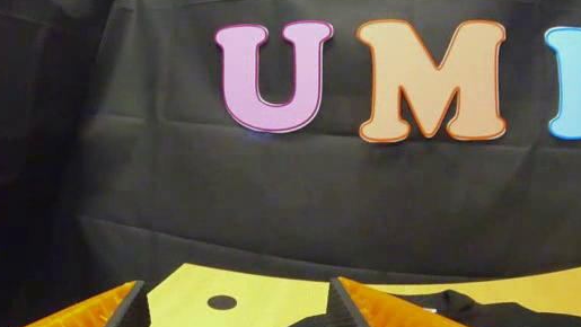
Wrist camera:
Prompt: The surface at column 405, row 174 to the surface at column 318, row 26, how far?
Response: Roughly 17 in.

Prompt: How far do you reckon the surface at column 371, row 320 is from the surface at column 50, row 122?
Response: Roughly 34 in.

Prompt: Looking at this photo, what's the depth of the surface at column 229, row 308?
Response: Roughly 22 in.

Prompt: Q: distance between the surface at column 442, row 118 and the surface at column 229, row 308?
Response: Roughly 23 in.

